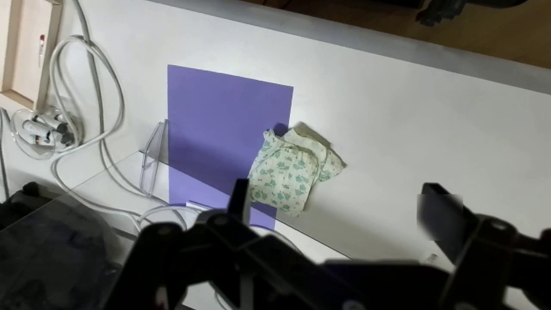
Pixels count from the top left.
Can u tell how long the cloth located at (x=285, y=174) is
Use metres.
about 0.193 metres
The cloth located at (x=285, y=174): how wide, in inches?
about 5.1 inches
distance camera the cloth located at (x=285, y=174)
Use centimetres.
about 60.9 centimetres
